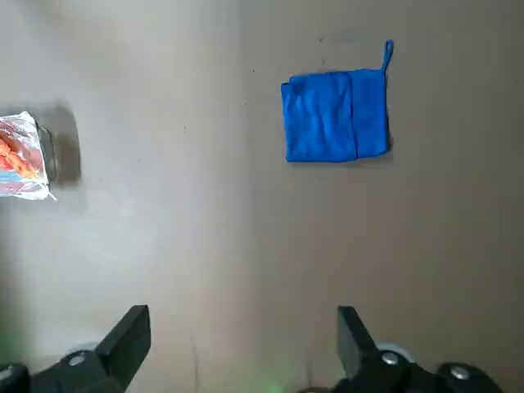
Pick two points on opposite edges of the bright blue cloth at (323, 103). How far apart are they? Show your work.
Actual size ~ 17.1 cm
Edges: (282, 107), (385, 99)
Size in the image = sqrt((385 - 282)**2 + (107 - 99)**2) = 103 px
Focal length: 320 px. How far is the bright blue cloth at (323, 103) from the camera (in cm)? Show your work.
Distance from the camera = focal length * actual size / size in the image = 320 * 17.1 / 103 = 53.1 cm
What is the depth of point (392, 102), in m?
0.526
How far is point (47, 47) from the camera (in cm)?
57.0
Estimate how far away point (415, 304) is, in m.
0.586
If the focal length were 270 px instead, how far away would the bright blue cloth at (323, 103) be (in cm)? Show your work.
Distance from the camera = focal length * actual size / size in the image = 270 * 17.1 / 103 = 44.8 cm
